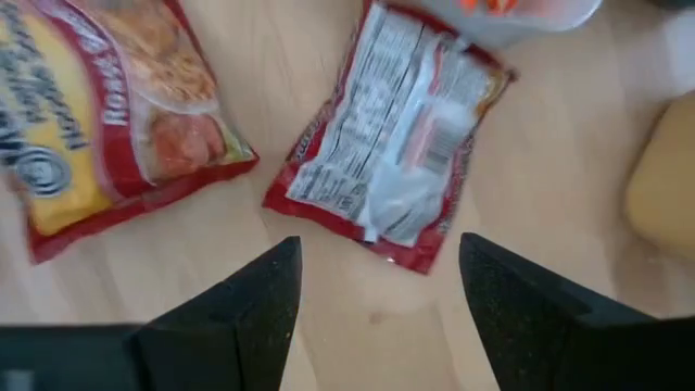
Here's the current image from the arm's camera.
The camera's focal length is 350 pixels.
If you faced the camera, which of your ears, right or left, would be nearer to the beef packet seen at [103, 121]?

right

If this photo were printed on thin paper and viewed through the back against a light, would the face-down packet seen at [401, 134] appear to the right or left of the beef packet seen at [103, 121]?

left

